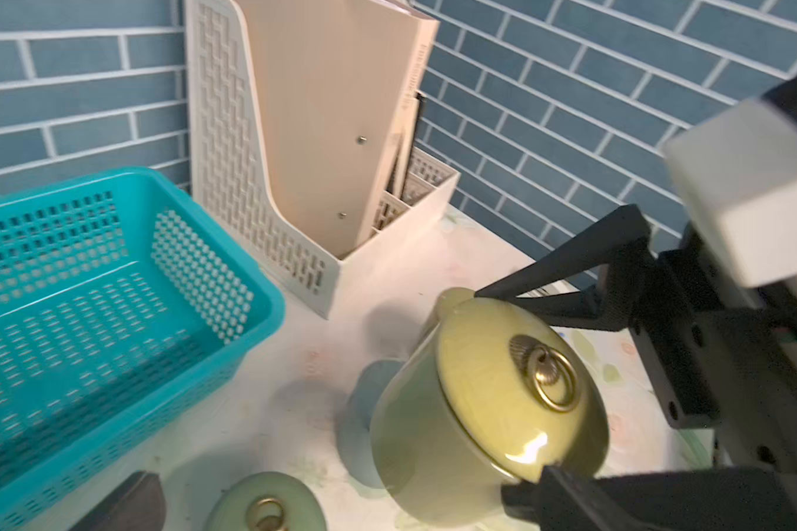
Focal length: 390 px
gripper advance to level with the cream file rack @ [237, 128] (centimeters): 39.6
claw alignment to the cream file rack @ [237, 128] (centimeters): 12.7 left; 0.0 up
the tea canister @ [458, 422] axial distance ahead of gripper (centimeters): 3.3
left/right shift for the tea canister @ [458, 422] (centimeters): 3.7 right
